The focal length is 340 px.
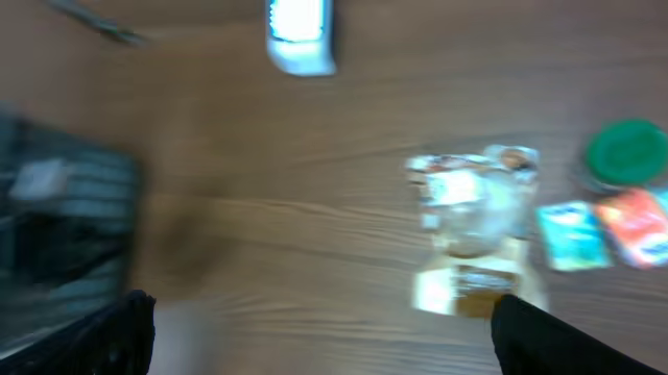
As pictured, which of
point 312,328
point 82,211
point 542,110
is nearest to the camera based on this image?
point 542,110

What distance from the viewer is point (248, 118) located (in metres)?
0.65

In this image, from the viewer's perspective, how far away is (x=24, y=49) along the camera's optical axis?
0.81 m

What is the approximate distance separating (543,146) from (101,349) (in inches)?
19.35

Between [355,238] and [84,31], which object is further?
[84,31]

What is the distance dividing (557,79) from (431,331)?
0.37 m

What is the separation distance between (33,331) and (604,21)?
0.94 meters

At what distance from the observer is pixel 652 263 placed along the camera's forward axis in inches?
13.83

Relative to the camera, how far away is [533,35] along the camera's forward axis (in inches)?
18.04

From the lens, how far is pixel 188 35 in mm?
768

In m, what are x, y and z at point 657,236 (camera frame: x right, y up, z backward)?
(0.341, -0.053, -0.352)

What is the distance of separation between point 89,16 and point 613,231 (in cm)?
114.2

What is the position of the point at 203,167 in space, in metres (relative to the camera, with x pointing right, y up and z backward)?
(-0.258, 0.038, -0.681)

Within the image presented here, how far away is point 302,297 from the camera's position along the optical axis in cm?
54.4

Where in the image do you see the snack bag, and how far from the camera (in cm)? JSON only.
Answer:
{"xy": [470, 203], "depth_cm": 41.0}

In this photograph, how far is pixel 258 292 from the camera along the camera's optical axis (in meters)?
0.58

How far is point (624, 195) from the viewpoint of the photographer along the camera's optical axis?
14.56 inches

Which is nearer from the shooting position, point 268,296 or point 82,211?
point 268,296
